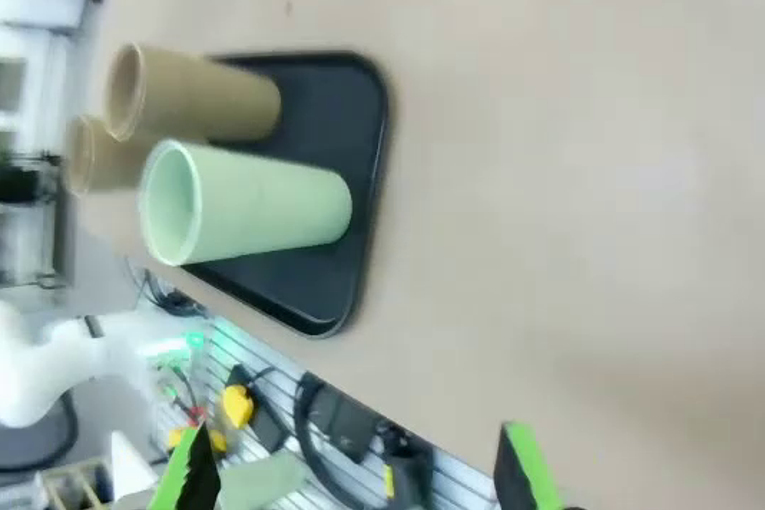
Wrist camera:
Operator: The mint cup @ (x=212, y=202): how wide?
Robot: That'd be about 7.7 cm.
Operator: Seen from the camera, which is farther off, the mint cup @ (x=212, y=202) or the tray @ (x=333, y=90)?
Robot: That's the tray.
Operator: Could you estimate how far the tan cup @ (x=166, y=93) is from the camera?
Robot: Close to 39.6 cm.
Operator: how long is the thing, the mint cup @ (x=212, y=202)
Robot: I'd put the mint cup @ (x=212, y=202) at 17.6 cm.
